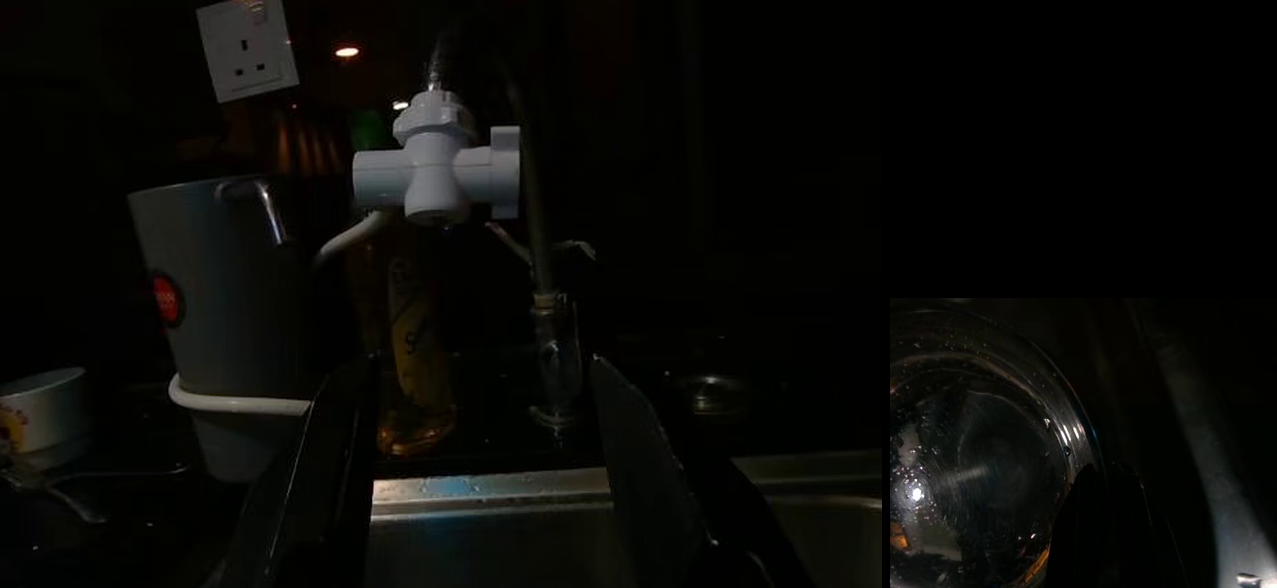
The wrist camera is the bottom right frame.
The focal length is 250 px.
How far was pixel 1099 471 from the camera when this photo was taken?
0.095m

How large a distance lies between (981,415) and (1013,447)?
2.6cm

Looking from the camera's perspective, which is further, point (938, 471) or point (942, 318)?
point (938, 471)

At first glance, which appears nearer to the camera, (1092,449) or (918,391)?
(1092,449)

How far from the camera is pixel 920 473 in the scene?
0.141 meters

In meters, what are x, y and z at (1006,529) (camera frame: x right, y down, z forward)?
(-0.042, 0.047, 0.132)

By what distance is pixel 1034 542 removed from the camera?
0.128 meters

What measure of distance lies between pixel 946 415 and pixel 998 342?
58mm

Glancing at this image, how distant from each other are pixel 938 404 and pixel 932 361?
0.024 m

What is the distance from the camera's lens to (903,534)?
14.2 centimetres

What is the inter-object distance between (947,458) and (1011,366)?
0.065m

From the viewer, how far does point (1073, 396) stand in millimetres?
110

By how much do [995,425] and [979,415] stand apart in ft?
0.038

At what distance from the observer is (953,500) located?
0.138m

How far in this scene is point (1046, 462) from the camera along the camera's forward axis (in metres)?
0.129

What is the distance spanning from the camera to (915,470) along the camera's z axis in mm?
142

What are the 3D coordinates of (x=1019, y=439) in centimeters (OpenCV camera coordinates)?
(-3.5, -0.1, 13.2)

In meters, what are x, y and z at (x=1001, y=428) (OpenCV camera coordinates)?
(-0.046, -0.007, 0.135)

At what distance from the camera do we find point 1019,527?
0.427ft

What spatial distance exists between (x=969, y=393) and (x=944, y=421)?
0.87 inches
